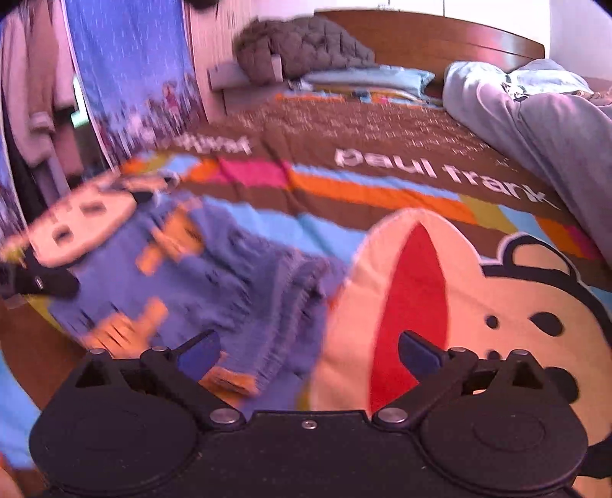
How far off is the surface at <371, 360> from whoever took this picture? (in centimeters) 18.6 centimeters
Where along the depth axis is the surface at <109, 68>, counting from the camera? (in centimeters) 65.8 centimeters
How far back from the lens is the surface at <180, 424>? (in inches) 1.9 inches
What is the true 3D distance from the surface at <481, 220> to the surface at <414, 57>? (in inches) 60.8 inches
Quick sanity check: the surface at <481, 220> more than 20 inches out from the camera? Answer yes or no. no
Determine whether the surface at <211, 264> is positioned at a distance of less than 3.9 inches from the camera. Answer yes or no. no
